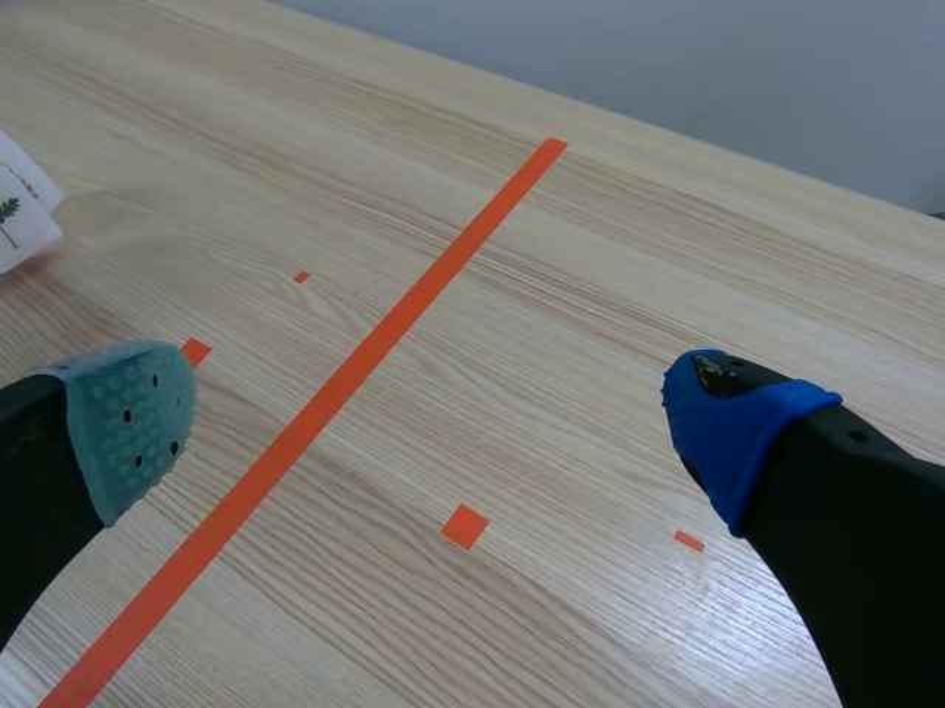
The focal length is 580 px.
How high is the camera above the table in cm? Approximately 31 cm
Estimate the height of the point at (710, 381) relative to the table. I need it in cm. Approximately 23 cm
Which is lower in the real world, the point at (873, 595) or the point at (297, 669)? The point at (297, 669)
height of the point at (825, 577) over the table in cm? Approximately 23 cm
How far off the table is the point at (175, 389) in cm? Approximately 22 cm
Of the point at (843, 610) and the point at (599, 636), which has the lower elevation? The point at (599, 636)
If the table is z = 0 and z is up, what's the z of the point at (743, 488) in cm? Approximately 23 cm
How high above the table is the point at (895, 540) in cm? Approximately 25 cm
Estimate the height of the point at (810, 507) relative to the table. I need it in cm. Approximately 24 cm
